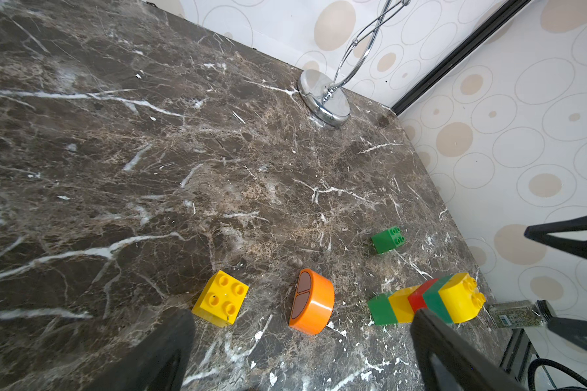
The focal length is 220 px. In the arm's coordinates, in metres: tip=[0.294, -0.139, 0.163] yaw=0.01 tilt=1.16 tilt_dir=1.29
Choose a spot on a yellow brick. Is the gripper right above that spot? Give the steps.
Yellow brick: pixel (217, 306)
Spot straight below the gripper: (209, 342)
Gap right in the image ~ -0.009 m (measured in the arm's xy plane; from this camera angle, the point appears right of the landing spot)
Gap up in the image ~ 0.022 m
Image right, in the arm's axes = (cos(yaw), sin(yaw)) = (cos(0.01), sin(0.01)) = (1.000, 0.010)
Image up, in the arm's axes = (-sin(yaw), cos(yaw)) = (-0.010, 1.000)
Move = gap right * image right + gap up * image up = -0.009 * (1.000, 0.010) + 0.022 * (-0.010, 1.000) = (-0.009, 0.022) m
New position = tip + move = (0.294, -0.139) + (-0.009, 0.022) = (0.285, -0.117) m
Length of the move = sqrt((-0.009)**2 + 0.022**2) = 0.024 m
Lined up (within 0.02 m)? 0.024 >= 0.02, so no
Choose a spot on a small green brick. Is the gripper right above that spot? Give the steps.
Small green brick: pixel (388, 239)
Spot straight below the gripper: (209, 342)
Gap right in the image ~ 0.257 m
Gap up in the image ~ 0.145 m
Image right, in the arm's axes = (cos(yaw), sin(yaw)) = (cos(0.01), sin(0.01)) = (1.000, 0.010)
Image up, in the arm's axes = (-sin(yaw), cos(yaw)) = (-0.010, 1.000)
Move = gap right * image right + gap up * image up = 0.257 * (1.000, 0.010) + 0.145 * (-0.010, 1.000) = (0.256, 0.148) m
New position = tip + move = (0.294, -0.139) + (0.256, 0.148) = (0.550, 0.009) m
Length of the move = sqrt(0.256**2 + 0.148**2) = 0.296 m
Lined up (within 0.02 m)? 0.296 >= 0.02, so no
